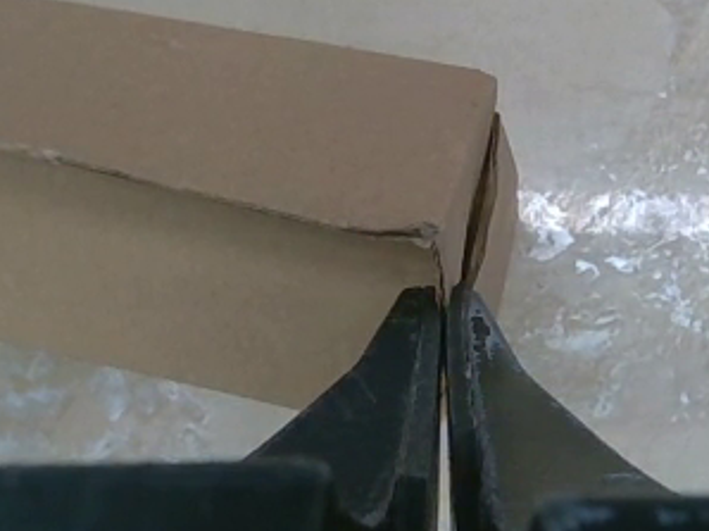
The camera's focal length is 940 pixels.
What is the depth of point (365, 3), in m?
0.365
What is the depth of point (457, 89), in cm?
17.0
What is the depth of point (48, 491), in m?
0.034
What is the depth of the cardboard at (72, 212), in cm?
18.4
